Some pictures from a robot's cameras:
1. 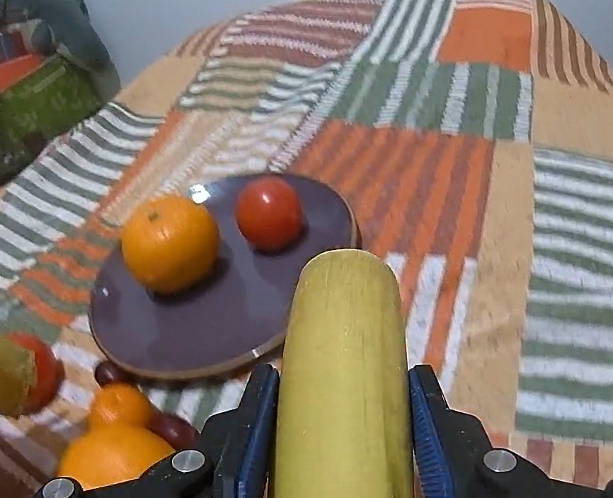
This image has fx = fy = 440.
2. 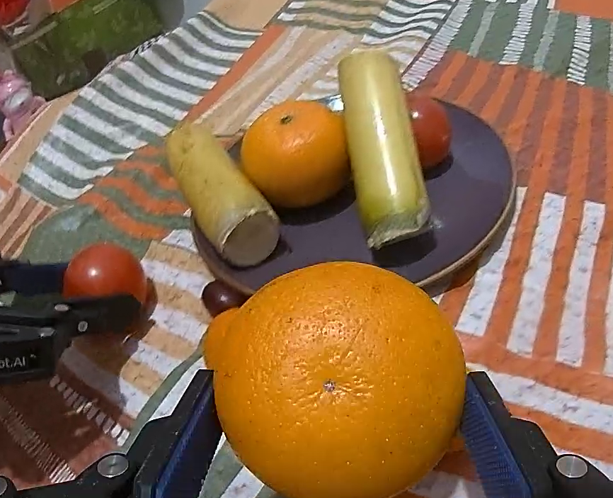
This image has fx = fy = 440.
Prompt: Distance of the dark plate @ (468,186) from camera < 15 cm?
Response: No.

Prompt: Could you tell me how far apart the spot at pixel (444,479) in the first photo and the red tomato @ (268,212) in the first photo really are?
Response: 23.1 cm.

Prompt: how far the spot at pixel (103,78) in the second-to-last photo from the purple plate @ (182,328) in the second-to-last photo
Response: 170.3 cm.

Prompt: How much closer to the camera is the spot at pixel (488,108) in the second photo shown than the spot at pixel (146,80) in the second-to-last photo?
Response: 26.1 cm.

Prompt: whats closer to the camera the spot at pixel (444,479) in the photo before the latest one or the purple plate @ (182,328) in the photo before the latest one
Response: The spot at pixel (444,479) in the photo before the latest one.

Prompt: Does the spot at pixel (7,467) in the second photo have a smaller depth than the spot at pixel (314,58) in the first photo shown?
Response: Yes.

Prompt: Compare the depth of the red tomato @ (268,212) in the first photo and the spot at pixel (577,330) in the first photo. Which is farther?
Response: The red tomato @ (268,212) in the first photo.

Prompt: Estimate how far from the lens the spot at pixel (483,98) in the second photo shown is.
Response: 31.1 cm.

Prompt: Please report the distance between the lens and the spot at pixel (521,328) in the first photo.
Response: 21.6 cm.

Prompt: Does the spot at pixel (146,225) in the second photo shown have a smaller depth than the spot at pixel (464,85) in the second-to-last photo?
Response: Yes.

